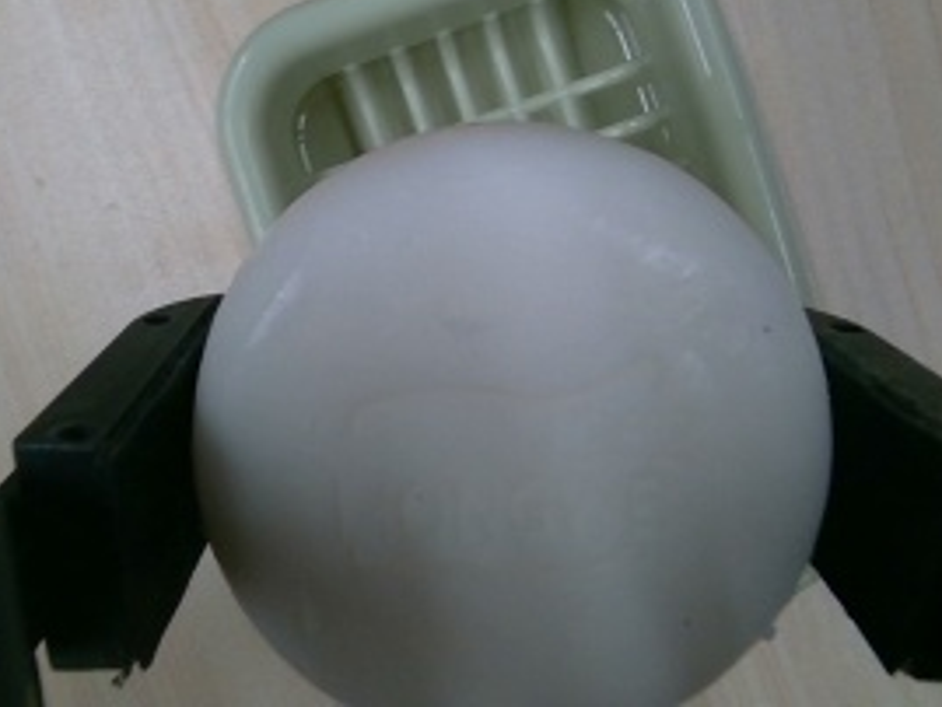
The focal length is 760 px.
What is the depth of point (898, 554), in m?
0.070
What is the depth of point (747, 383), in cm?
6.8
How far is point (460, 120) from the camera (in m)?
0.139
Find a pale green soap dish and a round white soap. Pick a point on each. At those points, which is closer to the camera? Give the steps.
Pale green soap dish: at (551, 26), depth: about 13.3 cm
Round white soap: at (513, 414), depth: about 6.6 cm
Compare the depths: 6.6 < 13.3
Closer to the camera: round white soap
